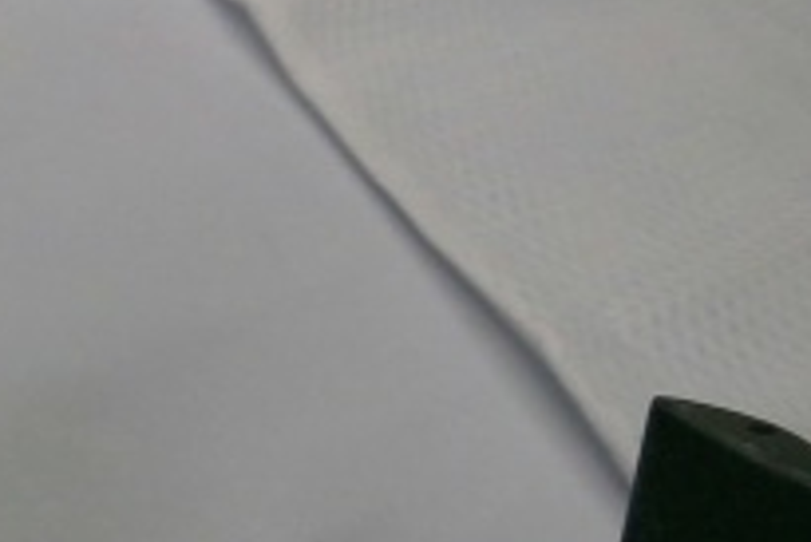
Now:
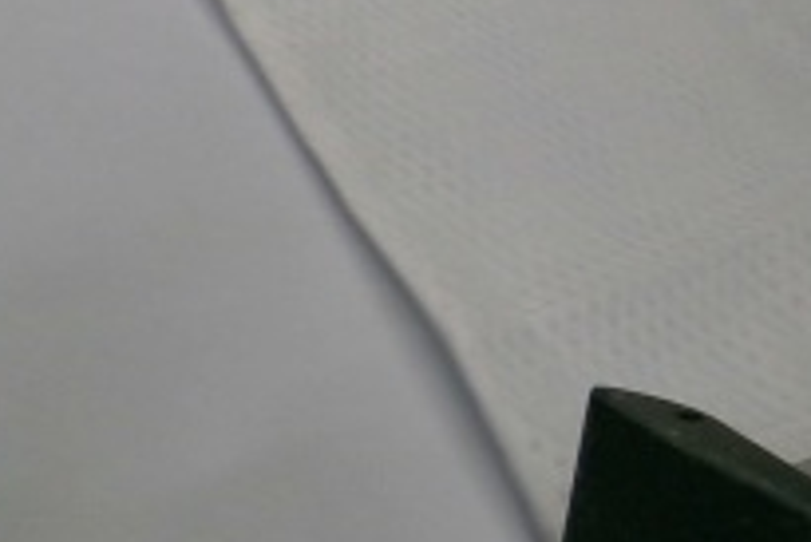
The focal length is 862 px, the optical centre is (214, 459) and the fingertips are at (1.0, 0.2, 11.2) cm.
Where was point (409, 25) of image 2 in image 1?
[460, 71]
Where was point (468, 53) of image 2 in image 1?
[519, 91]
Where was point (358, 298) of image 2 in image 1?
[444, 317]
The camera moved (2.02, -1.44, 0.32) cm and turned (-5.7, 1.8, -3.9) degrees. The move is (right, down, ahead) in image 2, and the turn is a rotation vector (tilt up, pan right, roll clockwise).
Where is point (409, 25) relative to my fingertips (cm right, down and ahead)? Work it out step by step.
Match in image 1: (460, 71)
Lens distortion: small
Without the rotation = (460, 71) rotated by (5.7, -1.8, 3.9) degrees = (472, -15)
Parallax in x = 472 - 409 = 63 px
Pixels from centre = 472 - 214 = 258 px
Depth = (focal length * move right - pixels from centre * move ahead) / parallax = (862 * 2.02 - 258 * 0.32) / 63 = (1741.24 - 82.56) / 63 = 1658.68 / 63 = 26.3 cm
Right of the camera ~ 6.0 cm
Down from the camera ~ -13.4 cm
From the fingertips = (right, down, depth) - fingertips = (6.0, -13.4, 26.3) - (1.0, 0.2, 11.2) = (5.0, -13.6, 15.1) cm
Between the fingers? no
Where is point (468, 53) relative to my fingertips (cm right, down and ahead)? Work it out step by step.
Match in image 1: (519, 91)
Lens distortion: small
Without the rotation = (519, 91) rotated by (5.7, -1.8, 3.9) degrees = (531, 12)
Parallax in x = 531 - 468 = 63 px
Pixels from centre = 531 - 214 = 317 px
Depth = (focal length * move right - pixels from centre * move ahead) / parallax = (862 * 2.02 - 317 * 0.32) / 63 = (1741.24 - 101.44) / 63 = 1639.8 / 63 = 26.0 cm
Right of the camera ~ 7.8 cm
Down from the camera ~ -12.4 cm
From the fingertips = (right, down, depth) - fingertips = (7.8, -12.4, 26.0) - (1.0, 0.2, 11.2) = (6.8, -12.6, 14.8) cm
Between the fingers? no
